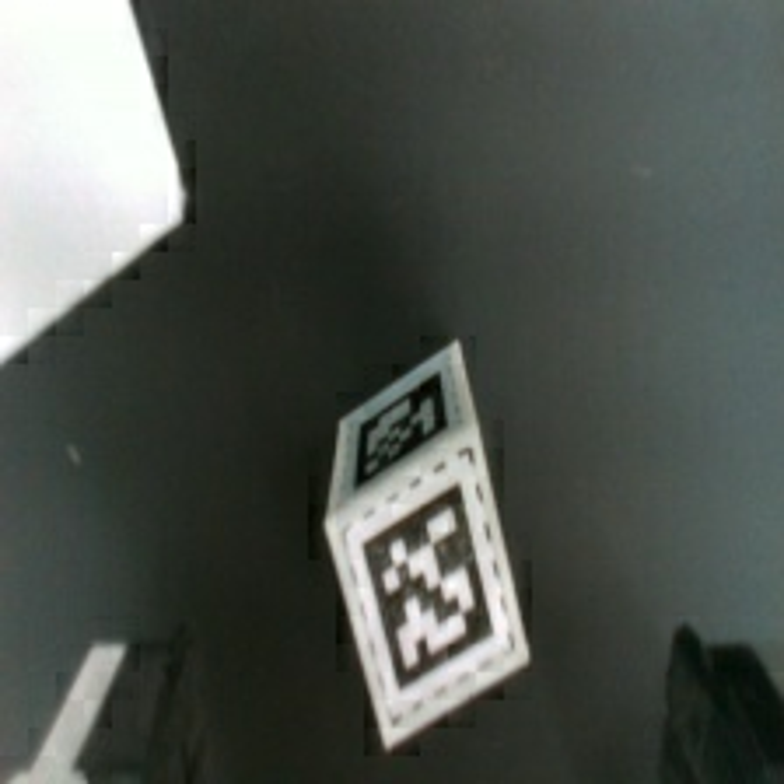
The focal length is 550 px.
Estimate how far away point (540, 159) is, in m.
0.123
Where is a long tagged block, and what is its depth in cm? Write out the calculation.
Pixel: (411, 523)
Endpoints: (337, 564), (498, 528)
Apparent size = √((498 − 337)² + (564 − 528)²) = 165 px
True size ≈ 3.1 cm
Depth = focal length × true size / apparent size = 550 × 3.1 / 165 = 10.3 cm
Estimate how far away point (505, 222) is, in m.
0.125
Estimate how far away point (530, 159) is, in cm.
12.3
